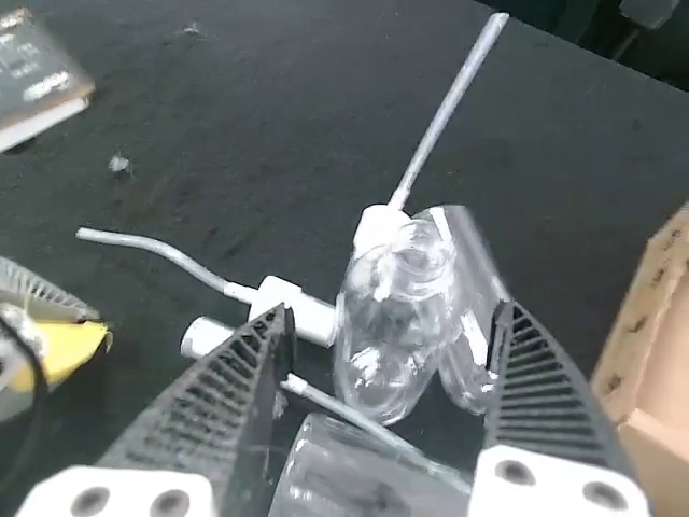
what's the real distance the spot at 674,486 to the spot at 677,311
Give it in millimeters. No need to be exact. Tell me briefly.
Around 112mm.
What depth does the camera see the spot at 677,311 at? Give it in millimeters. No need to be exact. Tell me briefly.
The camera is 251mm from the spot at 677,311.
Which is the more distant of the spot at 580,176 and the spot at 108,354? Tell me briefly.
The spot at 580,176 is more distant.
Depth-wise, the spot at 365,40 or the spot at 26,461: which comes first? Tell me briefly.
Pretty sure it's the spot at 26,461.
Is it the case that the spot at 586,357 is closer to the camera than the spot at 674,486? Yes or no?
no
